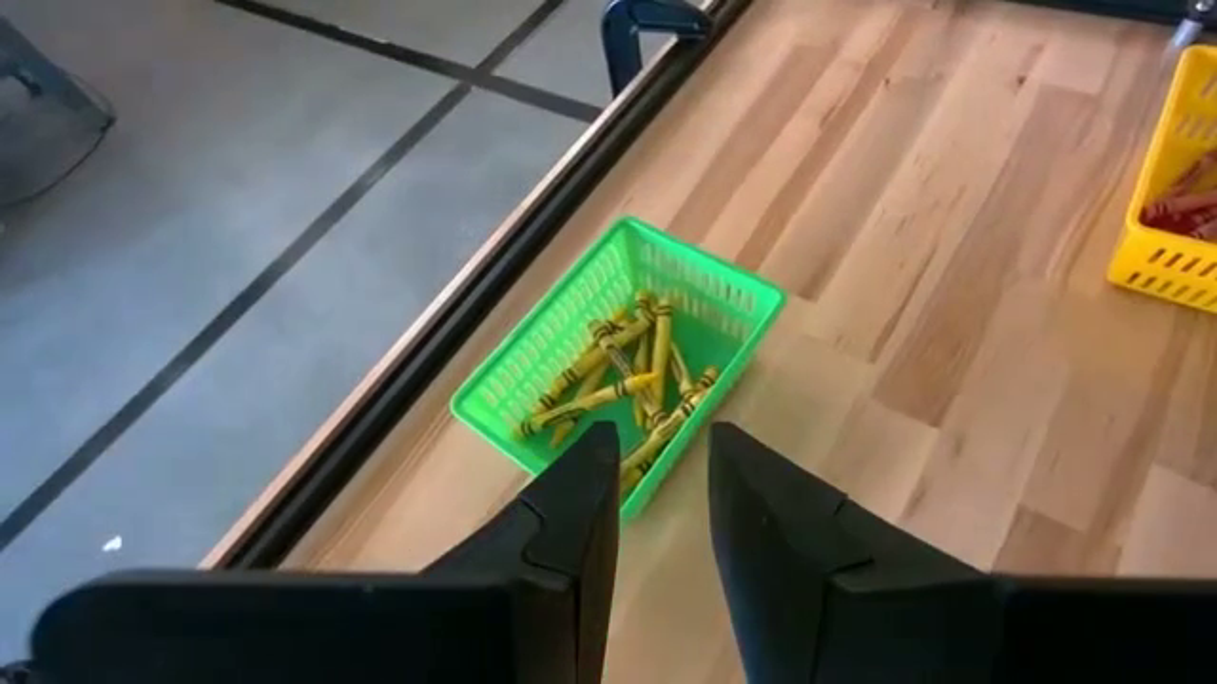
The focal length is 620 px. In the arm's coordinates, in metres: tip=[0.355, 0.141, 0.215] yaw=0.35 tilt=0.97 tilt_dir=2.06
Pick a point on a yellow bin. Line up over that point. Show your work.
Yellow bin: pixel (1164, 263)
Where the gripper would land: (727, 651)
Gap right in the picture ≈ 0.241 m
Gap up in the picture ≈ 0.167 m
Picture right, in the arm's axes = (cos(yaw), sin(yaw)) = (cos(0.35), sin(0.35)) = (0.939, 0.343)
Picture up, in the arm's axes = (-sin(yaw), cos(yaw)) = (-0.343, 0.939)
Move = gap right × picture right + gap up × picture up = 0.241 × (0.939, 0.343) + 0.167 × (-0.343, 0.939) = (0.169, 0.239) m
Target = tip + move = (0.355, 0.141) + (0.169, 0.239) = (0.524, 0.380) m
Distance to move = √(0.169² + 0.239²) = 0.293 m
Lined up already (within 0.02 m)? 0.293 ≥ 0.02, so no
